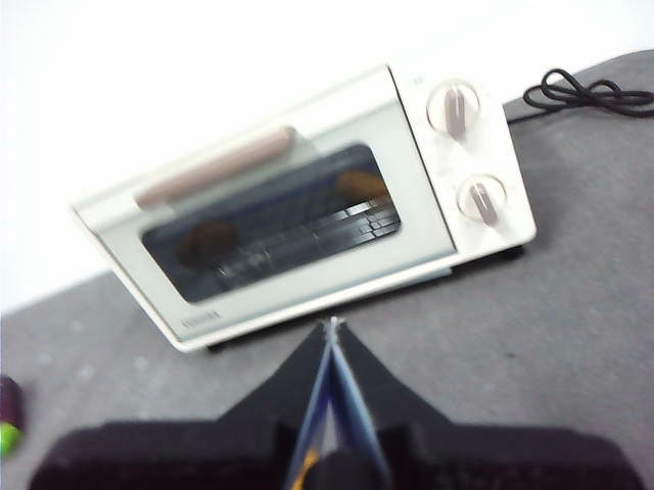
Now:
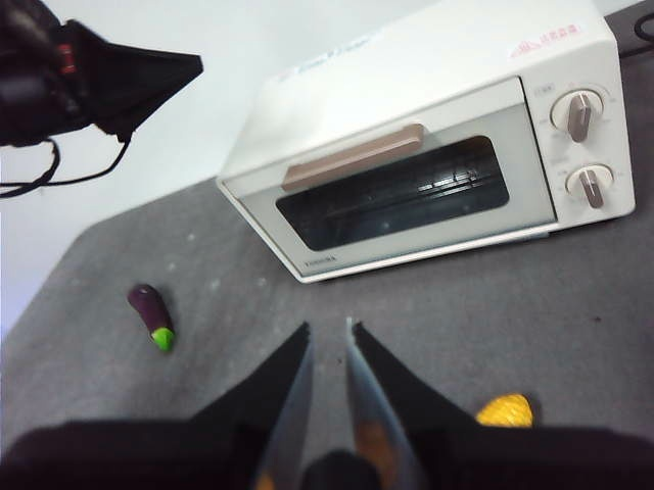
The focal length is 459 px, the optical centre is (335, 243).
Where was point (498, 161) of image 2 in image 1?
[382, 176]
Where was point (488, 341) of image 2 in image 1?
hidden
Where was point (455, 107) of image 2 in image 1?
[326, 107]
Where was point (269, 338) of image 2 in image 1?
hidden
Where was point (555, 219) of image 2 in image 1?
[454, 250]
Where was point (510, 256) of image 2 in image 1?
[415, 301]
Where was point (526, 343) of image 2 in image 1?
[431, 390]
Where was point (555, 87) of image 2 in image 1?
[426, 79]
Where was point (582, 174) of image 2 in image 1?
[472, 187]
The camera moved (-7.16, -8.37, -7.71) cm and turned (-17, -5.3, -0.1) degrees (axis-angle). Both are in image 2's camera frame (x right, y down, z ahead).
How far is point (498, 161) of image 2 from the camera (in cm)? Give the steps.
Same point in image 1: (382, 176)
Lens distortion: small
Without the rotation = (382, 176) rotated by (17, 5.3, 0.1) degrees = (433, 24)
Shift in y = 24 − 161 = -137 px
Pixels from centre = 24 − 243 = -219 px
Depth = (focal length × move down − pixels from centre × move ahead) / shift = (459 × (-8.37) − (-219) × (-7.71)) / (-137) = (-3841.83 − 1688.49) / (-137) = -5530.32 / (-137) = 40.4 cm
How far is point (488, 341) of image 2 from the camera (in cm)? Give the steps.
Same point in image 1: hidden, so can't triangulate
Depth by eye ≈ 42.8 cm
